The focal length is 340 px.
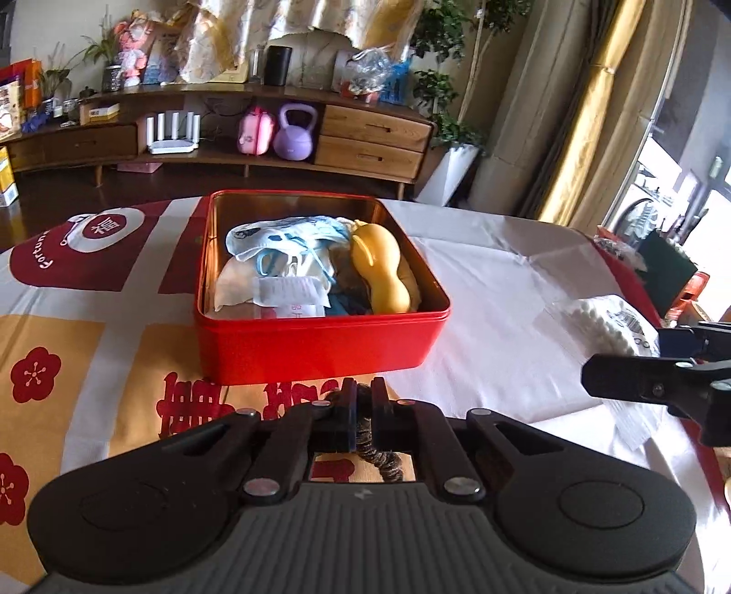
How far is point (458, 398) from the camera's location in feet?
0.85

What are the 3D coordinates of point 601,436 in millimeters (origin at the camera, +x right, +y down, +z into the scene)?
(228, 126, 248)

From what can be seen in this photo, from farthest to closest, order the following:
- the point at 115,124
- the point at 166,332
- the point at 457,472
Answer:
the point at 115,124 → the point at 166,332 → the point at 457,472

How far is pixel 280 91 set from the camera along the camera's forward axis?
126.2 cm

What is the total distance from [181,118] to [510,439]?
1734mm

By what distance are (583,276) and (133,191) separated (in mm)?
1686

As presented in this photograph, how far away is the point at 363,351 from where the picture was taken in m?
0.24

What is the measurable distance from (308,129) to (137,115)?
0.82m

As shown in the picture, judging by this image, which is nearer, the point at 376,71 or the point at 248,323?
the point at 248,323

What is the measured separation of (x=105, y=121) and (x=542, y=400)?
175.8 centimetres

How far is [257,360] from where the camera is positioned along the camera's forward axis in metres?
0.21

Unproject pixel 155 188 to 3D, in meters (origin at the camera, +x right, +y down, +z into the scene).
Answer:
(-0.950, -0.532, 1.308)

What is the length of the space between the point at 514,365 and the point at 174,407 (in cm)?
29.1

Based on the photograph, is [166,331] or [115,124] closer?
[166,331]

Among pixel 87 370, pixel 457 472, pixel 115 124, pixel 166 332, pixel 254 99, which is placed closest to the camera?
pixel 457 472

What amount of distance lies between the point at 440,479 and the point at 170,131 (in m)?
1.76

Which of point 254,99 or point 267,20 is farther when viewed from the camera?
point 254,99

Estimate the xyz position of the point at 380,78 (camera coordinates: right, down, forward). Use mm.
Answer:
(87, -1013, 1297)

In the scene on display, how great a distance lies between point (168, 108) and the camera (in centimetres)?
119.5

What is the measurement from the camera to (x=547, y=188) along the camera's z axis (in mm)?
1419

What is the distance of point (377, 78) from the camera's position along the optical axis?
1.29 meters

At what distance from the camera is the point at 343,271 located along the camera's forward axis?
27.7 centimetres

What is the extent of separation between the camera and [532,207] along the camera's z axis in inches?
60.72
